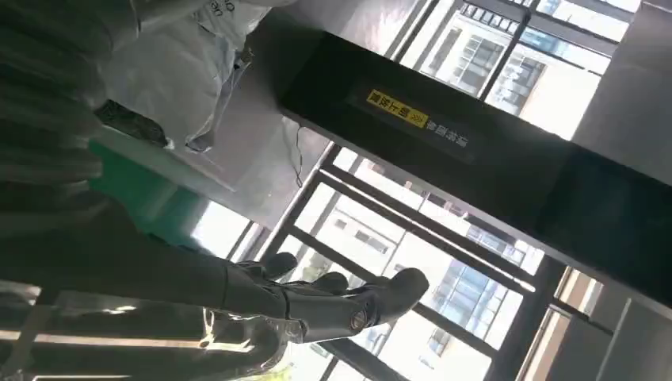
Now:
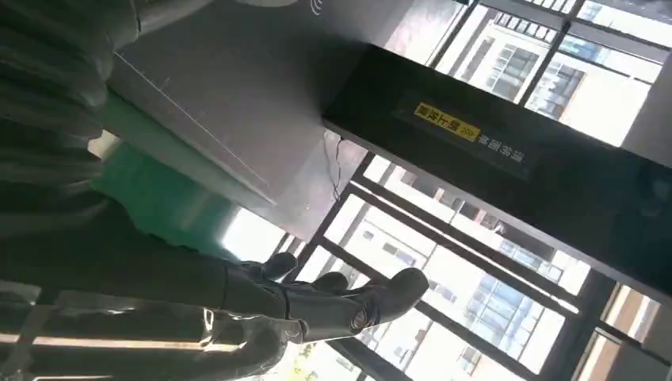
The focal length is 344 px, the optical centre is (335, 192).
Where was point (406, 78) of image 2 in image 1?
[360, 66]
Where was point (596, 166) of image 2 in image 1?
[531, 149]
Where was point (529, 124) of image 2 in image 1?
[471, 110]
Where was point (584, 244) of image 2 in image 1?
[520, 222]
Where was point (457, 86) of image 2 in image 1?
[406, 74]
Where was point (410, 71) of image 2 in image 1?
[362, 59]
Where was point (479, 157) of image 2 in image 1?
[427, 142]
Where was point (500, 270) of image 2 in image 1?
[467, 255]
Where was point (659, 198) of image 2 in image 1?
[584, 178]
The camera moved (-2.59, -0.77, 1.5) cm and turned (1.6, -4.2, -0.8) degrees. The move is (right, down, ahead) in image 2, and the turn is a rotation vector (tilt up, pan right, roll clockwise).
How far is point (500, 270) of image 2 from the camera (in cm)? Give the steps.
In image 1: (467, 255)
Lens distortion: small
With the camera's turn undone = (467, 255) rotated by (-1.6, 4.2, 0.8) degrees = (497, 269)
Parallax in x = 497 - 500 = -3 px, too small to triangulate
Depth by eye ~ 219.7 cm
